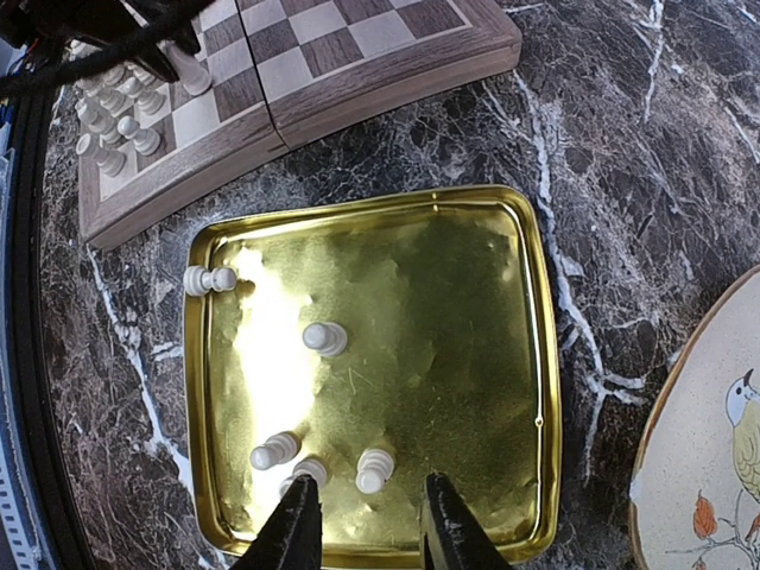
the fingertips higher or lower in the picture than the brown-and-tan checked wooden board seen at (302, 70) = lower
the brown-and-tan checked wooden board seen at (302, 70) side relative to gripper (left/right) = left
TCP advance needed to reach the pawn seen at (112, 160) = 155 mm
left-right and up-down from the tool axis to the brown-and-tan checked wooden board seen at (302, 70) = left 37 mm, up 107 mm
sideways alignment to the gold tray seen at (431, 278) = right 28 mm
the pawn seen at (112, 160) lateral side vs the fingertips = left
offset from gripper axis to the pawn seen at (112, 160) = left 157 mm, up 67 mm
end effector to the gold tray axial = 108 mm
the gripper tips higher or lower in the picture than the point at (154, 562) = higher
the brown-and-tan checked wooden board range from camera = 199 mm
